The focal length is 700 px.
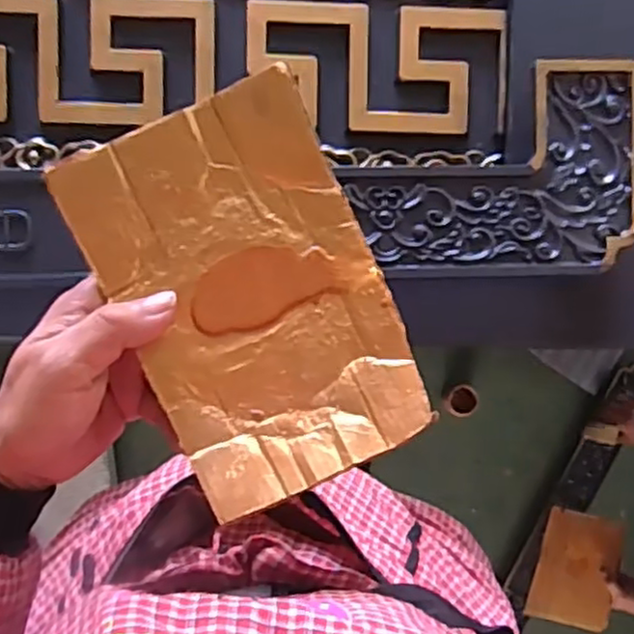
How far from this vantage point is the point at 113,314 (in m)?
0.294

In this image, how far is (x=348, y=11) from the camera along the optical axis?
553mm

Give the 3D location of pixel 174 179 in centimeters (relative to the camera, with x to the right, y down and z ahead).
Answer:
(-6.0, -5.6, 31.2)

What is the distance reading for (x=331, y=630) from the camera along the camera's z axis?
0.839 feet

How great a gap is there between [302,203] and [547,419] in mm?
1023

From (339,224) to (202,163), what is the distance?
0.064 m

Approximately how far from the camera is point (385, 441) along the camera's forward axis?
0.303m

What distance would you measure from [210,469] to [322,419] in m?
0.054

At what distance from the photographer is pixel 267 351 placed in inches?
12.37

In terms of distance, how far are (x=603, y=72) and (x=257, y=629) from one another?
0.434 metres

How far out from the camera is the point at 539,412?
4.014 feet

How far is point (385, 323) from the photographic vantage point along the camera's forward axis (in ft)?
1.025

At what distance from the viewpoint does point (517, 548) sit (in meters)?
1.198

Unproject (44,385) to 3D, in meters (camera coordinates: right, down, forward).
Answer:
(-0.108, 0.029, 0.279)

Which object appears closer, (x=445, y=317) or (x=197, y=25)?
(x=197, y=25)

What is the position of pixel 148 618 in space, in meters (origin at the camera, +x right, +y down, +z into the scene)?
(-0.063, 0.113, 0.248)

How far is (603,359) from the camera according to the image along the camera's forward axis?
120.5 cm

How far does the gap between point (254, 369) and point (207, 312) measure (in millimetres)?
32

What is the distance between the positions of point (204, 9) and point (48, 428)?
0.379 m
